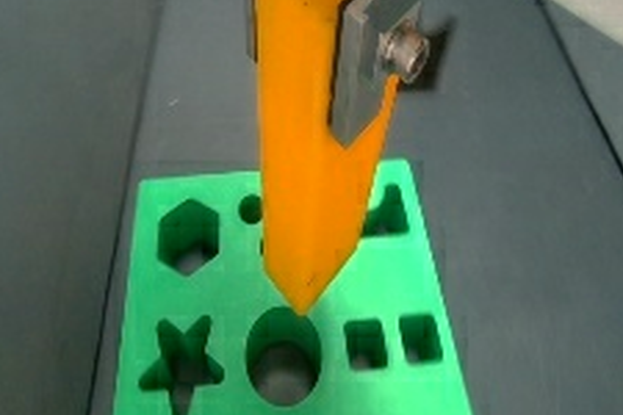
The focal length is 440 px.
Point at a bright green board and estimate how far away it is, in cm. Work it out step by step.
Pixel: (389, 408)
Edge pixels: (123, 337), (449, 337)
Size in pixels = 449 - 123 = 326 px
Actual size: about 22.8 cm
Distance from the camera = focal length * actual size / size in pixels = 440 * 22.8 / 326 = 30.8 cm
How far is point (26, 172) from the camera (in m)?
0.338
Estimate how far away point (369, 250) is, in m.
0.334
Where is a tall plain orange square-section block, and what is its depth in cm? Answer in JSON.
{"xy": [317, 189], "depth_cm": 15.9}
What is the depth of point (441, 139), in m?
0.454
